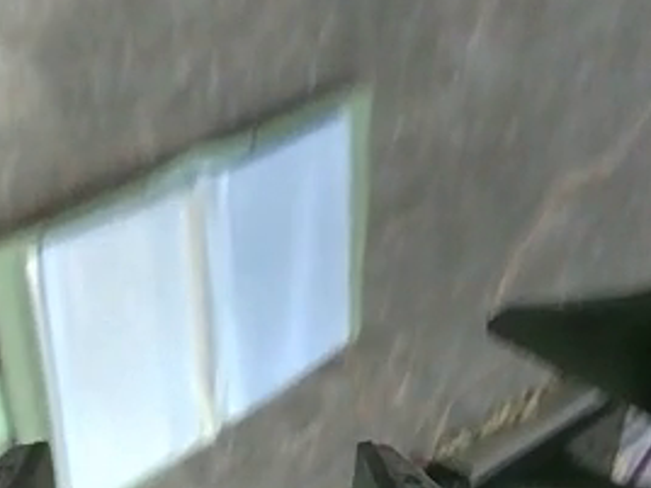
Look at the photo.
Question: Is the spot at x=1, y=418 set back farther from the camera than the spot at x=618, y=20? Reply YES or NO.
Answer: NO

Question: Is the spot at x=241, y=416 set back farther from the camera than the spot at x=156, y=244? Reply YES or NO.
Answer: YES

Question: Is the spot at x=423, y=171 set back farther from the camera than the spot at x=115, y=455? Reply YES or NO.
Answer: YES

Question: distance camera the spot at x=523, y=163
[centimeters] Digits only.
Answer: 49.7

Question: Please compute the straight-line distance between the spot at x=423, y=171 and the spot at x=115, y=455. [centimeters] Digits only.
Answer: 17.7

